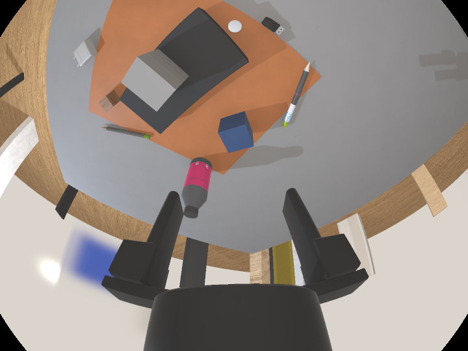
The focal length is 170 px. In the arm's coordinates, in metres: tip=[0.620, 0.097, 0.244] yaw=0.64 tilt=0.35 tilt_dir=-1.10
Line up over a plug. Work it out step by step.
Plug: at (272, 25)
Where the gripper would land: (238, 86)
Gap right in the picture: about 0.051 m
Gap up in the picture: about 0.113 m
Picture right, in the arm's axes = (cos(yaw), sin(yaw)) = (cos(0.64), sin(0.64)) = (0.802, 0.597)
Picture up, in the arm's axes = (-sin(yaw), cos(yaw)) = (-0.597, 0.802)
Move = gap right * picture right + gap up * picture up = 0.051 * (0.802, 0.597) + 0.113 * (-0.597, 0.802) = (-0.027, 0.121) m
New position = tip + move = (0.620, 0.097) + (-0.027, 0.121) = (0.593, 0.218) m
Distance to move = sqrt((-0.027)^2 + 0.121^2) = 0.124 m
Lined up before the move (within 0.02 m)? 0.124 >= 0.02, so no
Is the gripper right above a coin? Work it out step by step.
Coin: at (234, 26)
Where the gripper would land: (238, 86)
Gap right in the picture: about -0.005 m
Gap up in the picture: about 0.109 m
Picture right, in the arm's axes = (cos(yaw), sin(yaw)) = (cos(0.64), sin(0.64)) = (0.802, 0.597)
Picture up, in the arm's axes = (-sin(yaw), cos(yaw)) = (-0.597, 0.802)
Move = gap right * picture right + gap up * picture up = -0.005 * (0.802, 0.597) + 0.109 * (-0.597, 0.802) = (-0.069, 0.084) m
New position = tip + move = (0.620, 0.097) + (-0.069, 0.084) = (0.551, 0.181) m
Distance to move = sqrt((-0.069)^2 + 0.084^2) = 0.109 m
Lined up (within 0.02 m)? 0.109 >= 0.02, so no
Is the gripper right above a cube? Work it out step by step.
Cube: at (236, 132)
Where the gripper would land: (238, 86)
Gap right in the picture: about -0.003 m
Gap up in the picture: about -0.065 m
Picture right, in the arm's axes = (cos(yaw), sin(yaw)) = (cos(0.64), sin(0.64)) = (0.802, 0.597)
Picture up, in the arm's axes = (-sin(yaw), cos(yaw)) = (-0.597, 0.802)
Move = gap right * picture right + gap up * picture up = -0.003 * (0.802, 0.597) + (-0.065) * (-0.597, 0.802) = (0.036, -0.054) m
New position = tip + move = (0.620, 0.097) + (0.036, -0.054) = (0.656, 0.043) m
Distance to move = sqrt(0.036^2 + (-0.054)^2) = 0.065 m
Lined up (within 0.02 m)? 0.065 >= 0.02, so no
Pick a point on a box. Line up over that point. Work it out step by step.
Box: at (197, 60)
Where the gripper would land: (238, 86)
Gap right in the picture: about -0.058 m
Gap up in the picture: about 0.058 m
Picture right, in the arm's axes = (cos(yaw), sin(yaw)) = (cos(0.64), sin(0.64)) = (0.802, 0.597)
Picture up, in the arm's axes = (-sin(yaw), cos(yaw)) = (-0.597, 0.802)
Move = gap right * picture right + gap up * picture up = -0.058 * (0.802, 0.597) + 0.058 * (-0.597, 0.802) = (-0.081, 0.012) m
New position = tip + move = (0.620, 0.097) + (-0.081, 0.012) = (0.539, 0.109) m
Distance to move = sqrt((-0.081)^2 + 0.012^2) = 0.082 m
Lined up before the move (within 0.02 m)? 0.082 >= 0.02, so no
